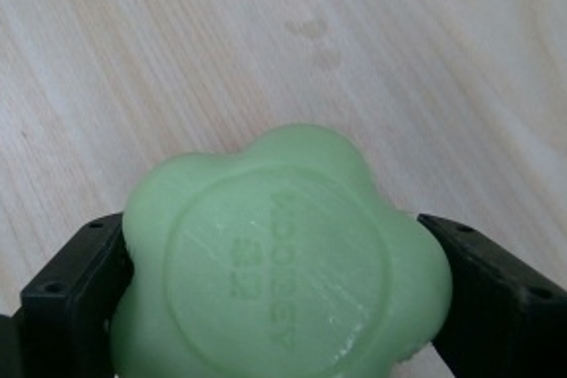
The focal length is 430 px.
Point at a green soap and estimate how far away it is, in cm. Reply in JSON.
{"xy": [291, 289], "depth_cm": 6.8}
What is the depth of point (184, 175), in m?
0.078
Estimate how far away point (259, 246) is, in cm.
7.0
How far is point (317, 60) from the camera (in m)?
0.132
